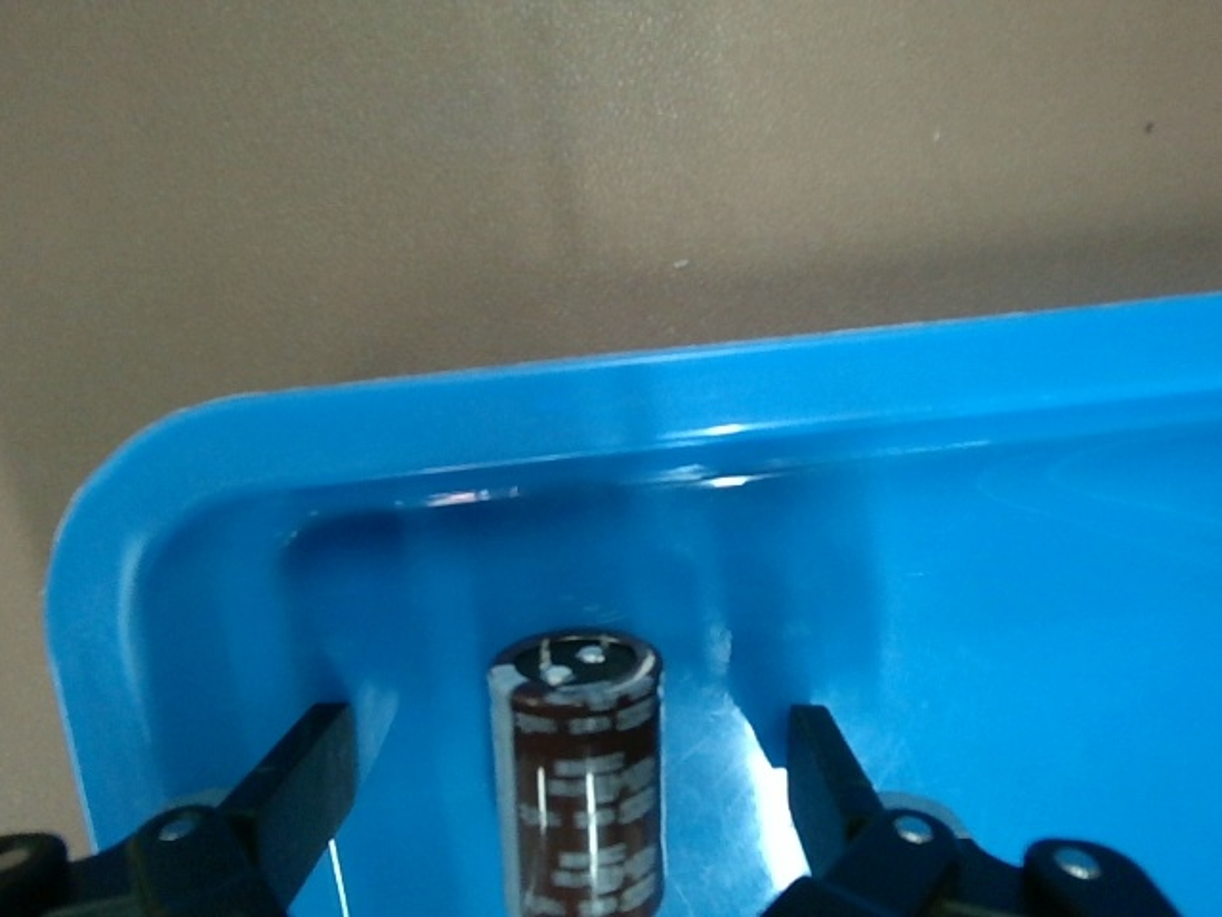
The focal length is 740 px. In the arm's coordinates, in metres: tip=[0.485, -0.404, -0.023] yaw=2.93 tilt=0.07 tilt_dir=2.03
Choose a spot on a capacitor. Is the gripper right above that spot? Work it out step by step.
Capacitor: pixel (575, 692)
Spot straight below the gripper: (570, 746)
Offset right in the picture ≈ 0.002 m
Offset up in the picture ≈ 0.029 m
Picture right, in the arm's axes = (cos(yaw), sin(yaw)) = (cos(2.93), sin(2.93)) = (-0.978, 0.210)
Picture up, in the arm's axes = (-sin(yaw), cos(yaw)) = (-0.210, -0.978)
Move = offset right * picture right + offset up * picture up = 0.002 * (-0.978, 0.210) + 0.029 * (-0.210, -0.978) = (-0.008, -0.028) m
New position = tip + move = (0.485, -0.404) + (-0.008, -0.028) = (0.477, -0.432) m
Distance to move = sqrt((-0.008)^2 + (-0.028)^2) = 0.029 m
Lined up (within 0.02 m)? 0.029 >= 0.02, so no
